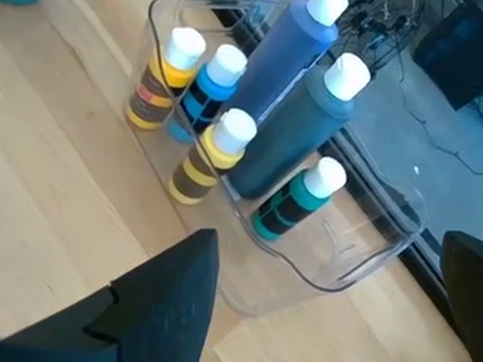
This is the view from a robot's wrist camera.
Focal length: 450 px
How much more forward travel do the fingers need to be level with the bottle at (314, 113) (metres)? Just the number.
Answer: 0.231
